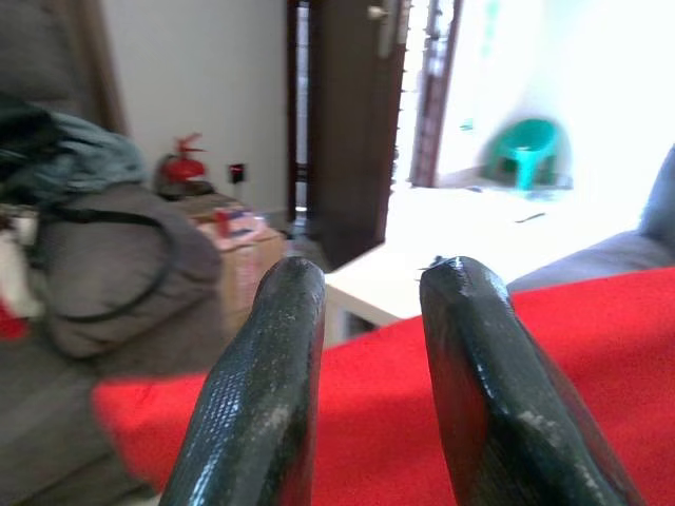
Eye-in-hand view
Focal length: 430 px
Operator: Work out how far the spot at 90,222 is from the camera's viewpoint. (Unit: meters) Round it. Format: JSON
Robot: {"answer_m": 0.82}
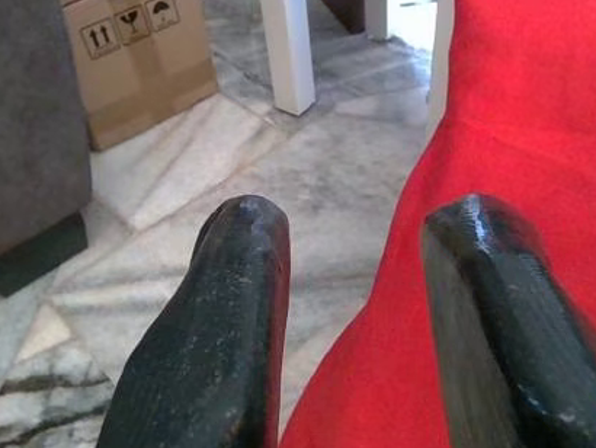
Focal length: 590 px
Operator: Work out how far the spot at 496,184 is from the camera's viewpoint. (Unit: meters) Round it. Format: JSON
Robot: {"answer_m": 0.26}
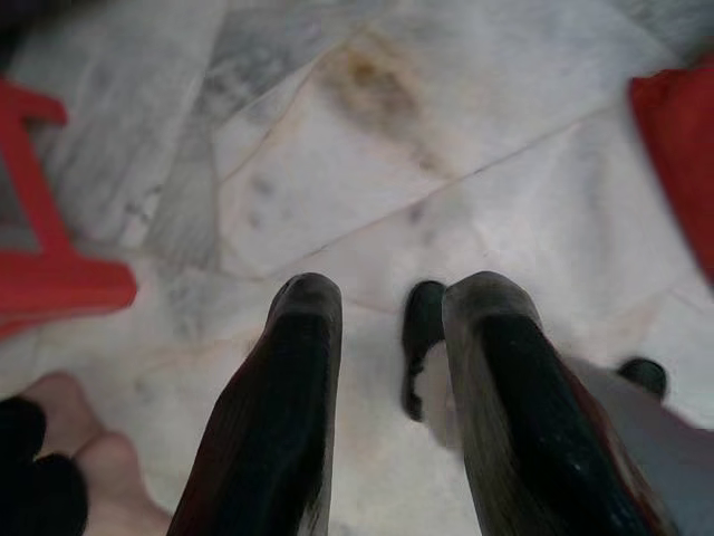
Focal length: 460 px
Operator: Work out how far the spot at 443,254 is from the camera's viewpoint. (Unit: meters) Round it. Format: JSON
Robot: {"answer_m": 0.63}
